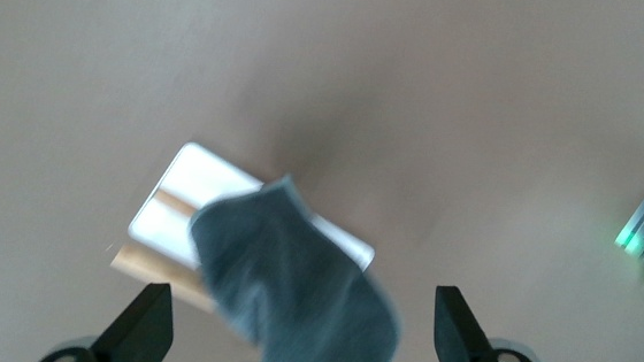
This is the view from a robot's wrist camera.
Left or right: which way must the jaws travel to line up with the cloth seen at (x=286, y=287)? left
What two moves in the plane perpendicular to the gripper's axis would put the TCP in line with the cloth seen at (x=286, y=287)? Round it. 3 cm to the left, 7 cm down
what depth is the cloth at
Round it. 33 cm
